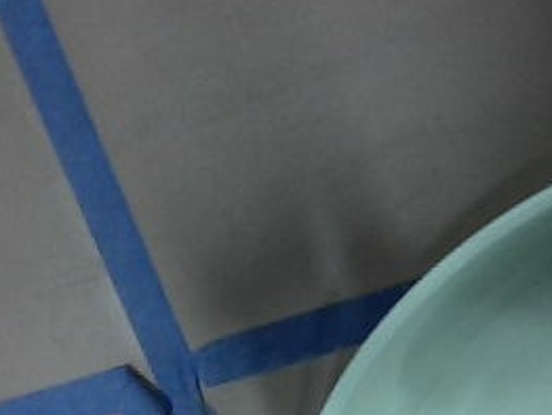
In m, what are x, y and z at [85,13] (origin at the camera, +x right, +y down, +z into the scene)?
(-0.036, -0.037, 0.199)

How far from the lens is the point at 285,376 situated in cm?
20.3

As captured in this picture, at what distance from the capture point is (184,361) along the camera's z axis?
0.207 meters

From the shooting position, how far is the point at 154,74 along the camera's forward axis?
0.198 m

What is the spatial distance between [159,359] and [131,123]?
49 mm

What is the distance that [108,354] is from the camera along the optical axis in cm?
21.0

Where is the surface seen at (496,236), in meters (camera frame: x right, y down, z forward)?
(0.037, 0.005, 0.162)

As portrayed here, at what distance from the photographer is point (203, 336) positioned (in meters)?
0.205

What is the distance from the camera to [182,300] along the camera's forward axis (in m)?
0.205

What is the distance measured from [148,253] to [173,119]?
0.028m

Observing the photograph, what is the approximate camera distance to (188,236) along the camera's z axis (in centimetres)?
20.2

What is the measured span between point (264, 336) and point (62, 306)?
4.3 centimetres

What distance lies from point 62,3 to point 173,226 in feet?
0.156

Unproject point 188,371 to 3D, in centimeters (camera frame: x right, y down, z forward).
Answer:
(-1.9, 3.5, 20.7)

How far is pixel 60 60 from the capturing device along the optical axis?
0.201 meters

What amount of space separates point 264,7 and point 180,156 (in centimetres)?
3.3

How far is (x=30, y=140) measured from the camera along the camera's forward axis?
20.5cm

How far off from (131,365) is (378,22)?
8.7cm
